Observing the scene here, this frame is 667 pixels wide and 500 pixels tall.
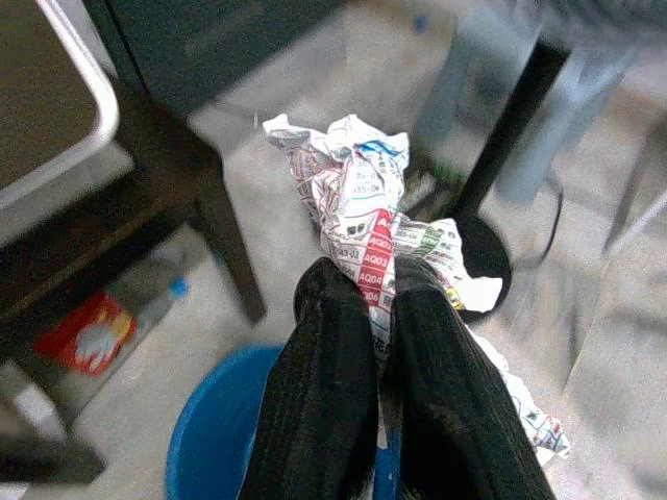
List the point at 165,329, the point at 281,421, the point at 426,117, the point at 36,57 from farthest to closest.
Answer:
the point at 426,117 > the point at 165,329 > the point at 36,57 > the point at 281,421

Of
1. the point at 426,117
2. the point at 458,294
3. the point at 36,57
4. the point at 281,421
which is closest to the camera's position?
the point at 281,421

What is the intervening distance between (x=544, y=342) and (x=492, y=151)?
1.316ft

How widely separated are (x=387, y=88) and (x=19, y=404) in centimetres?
96.0

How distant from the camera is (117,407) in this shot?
2.321 feet

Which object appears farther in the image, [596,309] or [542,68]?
[596,309]

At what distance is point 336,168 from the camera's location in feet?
0.298

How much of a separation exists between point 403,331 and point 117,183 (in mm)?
391

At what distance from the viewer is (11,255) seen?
0.343m

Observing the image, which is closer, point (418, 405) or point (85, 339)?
point (418, 405)

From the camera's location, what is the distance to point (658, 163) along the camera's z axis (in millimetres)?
951

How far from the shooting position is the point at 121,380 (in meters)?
0.727

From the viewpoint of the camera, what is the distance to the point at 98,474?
0.652m

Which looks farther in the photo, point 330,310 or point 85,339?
point 85,339

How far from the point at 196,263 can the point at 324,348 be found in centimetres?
80.8

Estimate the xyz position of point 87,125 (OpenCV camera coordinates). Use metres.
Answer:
(-0.162, -0.079, 0.275)

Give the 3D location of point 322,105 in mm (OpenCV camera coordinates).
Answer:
(-26, -339, 1018)

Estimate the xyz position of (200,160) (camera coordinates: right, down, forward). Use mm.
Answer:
(-129, -82, 408)

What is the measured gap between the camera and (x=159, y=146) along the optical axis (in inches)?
16.35

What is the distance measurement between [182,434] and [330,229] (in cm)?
45.4

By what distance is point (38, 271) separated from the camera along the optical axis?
337 millimetres

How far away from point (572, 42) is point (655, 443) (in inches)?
27.88

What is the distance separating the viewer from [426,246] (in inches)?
3.96
